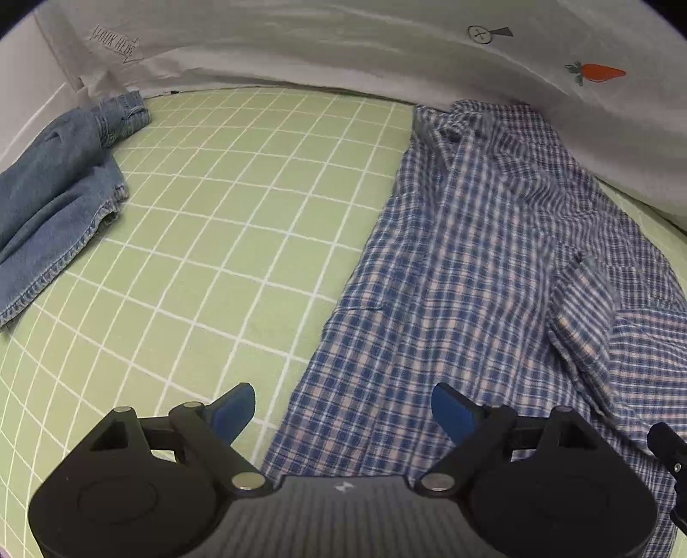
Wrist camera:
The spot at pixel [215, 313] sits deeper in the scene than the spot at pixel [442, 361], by 4.7 cm.
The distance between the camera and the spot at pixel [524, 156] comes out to 28.1 cm.
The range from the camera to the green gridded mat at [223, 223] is 25.3 cm.
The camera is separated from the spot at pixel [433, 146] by 24.8 cm.
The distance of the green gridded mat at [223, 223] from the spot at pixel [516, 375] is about 24.9 cm.
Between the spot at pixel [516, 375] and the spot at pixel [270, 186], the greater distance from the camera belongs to the spot at pixel [270, 186].
